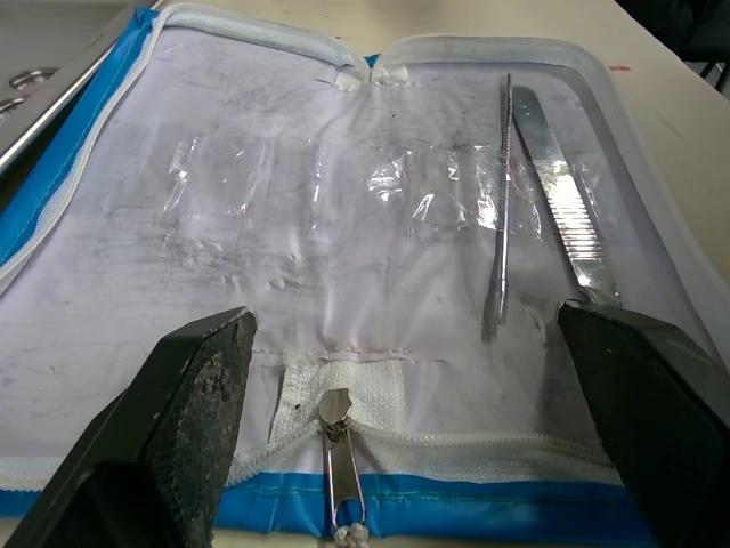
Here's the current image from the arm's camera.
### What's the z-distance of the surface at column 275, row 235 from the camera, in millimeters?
122 mm.

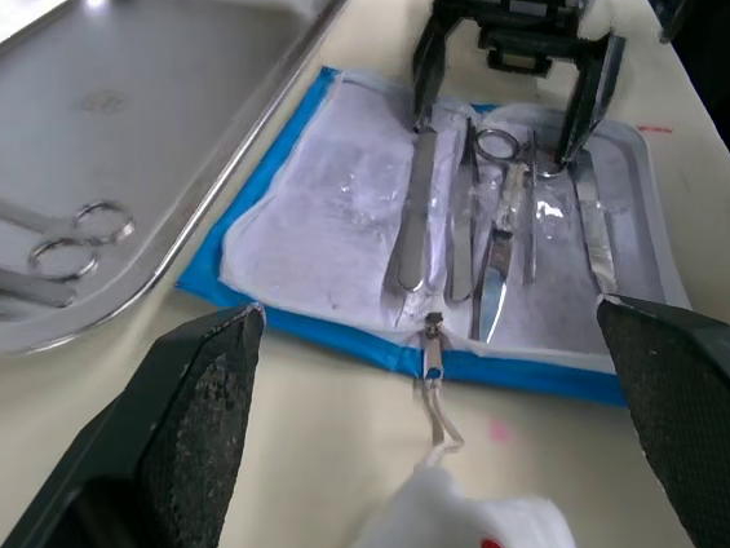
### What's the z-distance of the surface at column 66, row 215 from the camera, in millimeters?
230 mm.

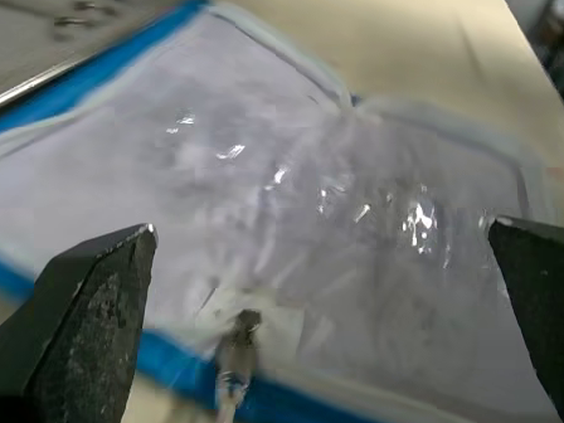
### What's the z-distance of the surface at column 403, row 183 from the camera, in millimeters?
201 mm.

